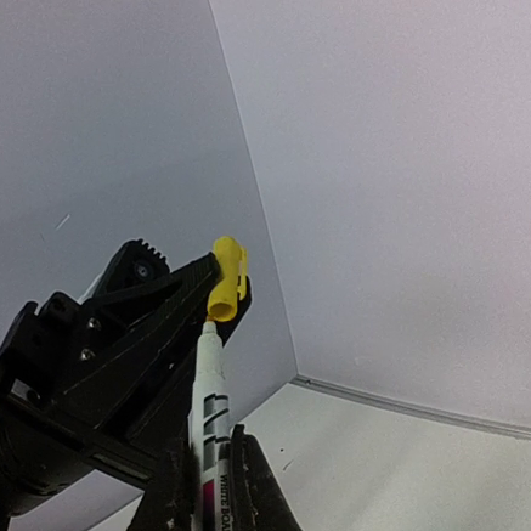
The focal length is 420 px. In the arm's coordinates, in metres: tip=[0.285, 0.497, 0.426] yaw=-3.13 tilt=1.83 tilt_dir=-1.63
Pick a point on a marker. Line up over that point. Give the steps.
Marker: pixel (208, 395)
Spot straight below the gripper: (218, 452)
Offset right in the picture ≈ 0.000 m
Offset up in the picture ≈ 0.014 m
Picture right, in the arm's axes = (cos(yaw), sin(yaw)) = (cos(-3.13), sin(-3.13)) = (-1.000, -0.012)
Picture up, in the arm's axes = (-sin(yaw), cos(yaw)) = (0.012, -1.000)
Move = offset right × picture right + offset up × picture up = 0.000 × (-1.000, -0.012) + 0.014 × (0.012, -1.000) = (0.000, -0.014) m
Goal = tip + move = (0.285, 0.497) + (0.000, -0.014) = (0.285, 0.483) m
Distance to move = √(0.000² + (-0.014)²) = 0.014 m
Lined up before the move (within 0.02 m)? 0.014 < 0.02, so yes
